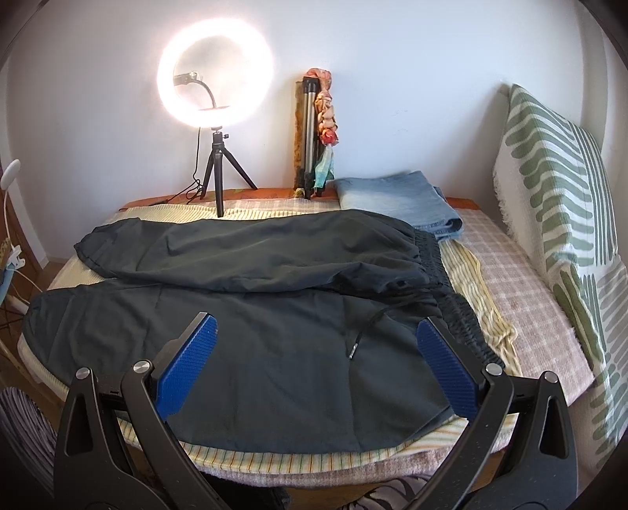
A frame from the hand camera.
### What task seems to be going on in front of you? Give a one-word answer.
Folding

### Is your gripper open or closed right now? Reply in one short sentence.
My gripper is open.

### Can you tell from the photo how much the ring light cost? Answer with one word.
No

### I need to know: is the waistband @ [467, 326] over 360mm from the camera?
nope

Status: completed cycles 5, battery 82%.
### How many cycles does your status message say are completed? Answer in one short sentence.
The status message says 5 cycles are completed.

